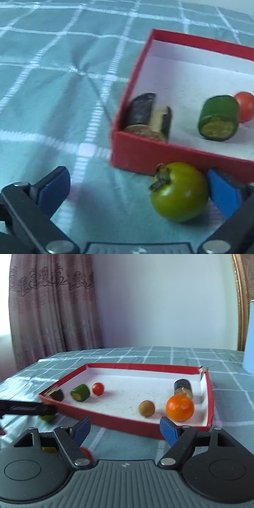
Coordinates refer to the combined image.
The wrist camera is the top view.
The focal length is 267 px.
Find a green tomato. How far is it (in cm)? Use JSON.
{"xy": [179, 196], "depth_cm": 13.3}
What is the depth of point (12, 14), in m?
0.41
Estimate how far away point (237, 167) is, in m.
0.15
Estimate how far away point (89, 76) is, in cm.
26.6
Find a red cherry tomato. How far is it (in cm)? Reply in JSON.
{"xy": [245, 105], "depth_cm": 22.1}
